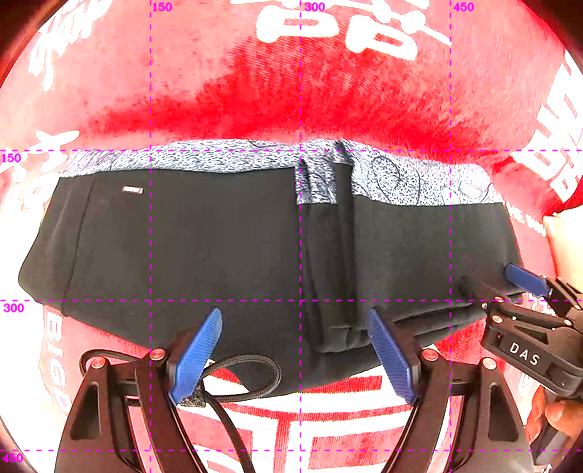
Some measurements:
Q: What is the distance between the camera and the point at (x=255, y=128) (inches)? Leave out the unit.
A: 10
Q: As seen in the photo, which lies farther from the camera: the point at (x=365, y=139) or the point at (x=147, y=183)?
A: point at (x=365, y=139)
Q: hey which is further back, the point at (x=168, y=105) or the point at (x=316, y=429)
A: point at (x=168, y=105)
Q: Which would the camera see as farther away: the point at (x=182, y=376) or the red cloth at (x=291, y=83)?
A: red cloth at (x=291, y=83)
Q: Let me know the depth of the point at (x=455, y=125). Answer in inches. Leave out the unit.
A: 8
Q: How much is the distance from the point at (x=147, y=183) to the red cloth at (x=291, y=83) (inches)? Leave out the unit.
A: 7
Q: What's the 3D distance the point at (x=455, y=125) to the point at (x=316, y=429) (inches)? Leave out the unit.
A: 16
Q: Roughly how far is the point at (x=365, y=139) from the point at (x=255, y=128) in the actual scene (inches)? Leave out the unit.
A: 6
